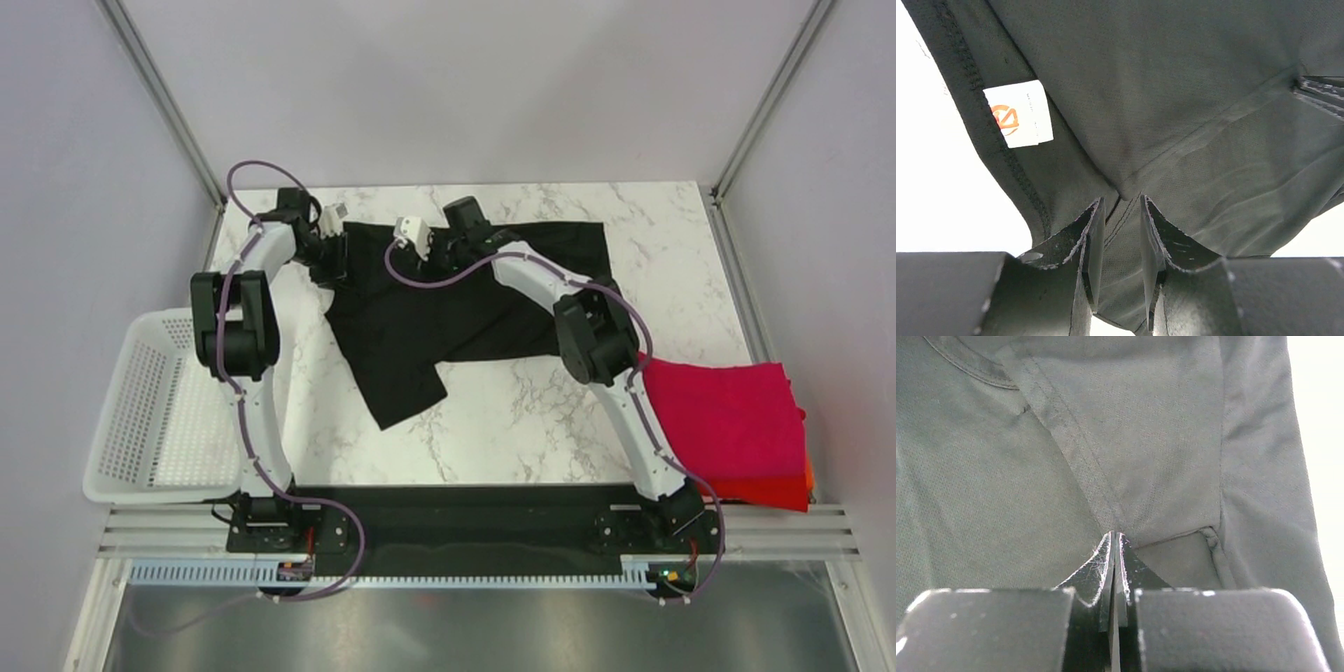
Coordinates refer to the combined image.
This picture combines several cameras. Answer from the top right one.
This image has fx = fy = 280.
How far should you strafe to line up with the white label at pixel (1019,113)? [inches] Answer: 1.9 to the left
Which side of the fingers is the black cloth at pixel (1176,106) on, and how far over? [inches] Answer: 1.3 to the right
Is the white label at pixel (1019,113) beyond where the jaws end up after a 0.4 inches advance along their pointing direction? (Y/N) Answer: Y
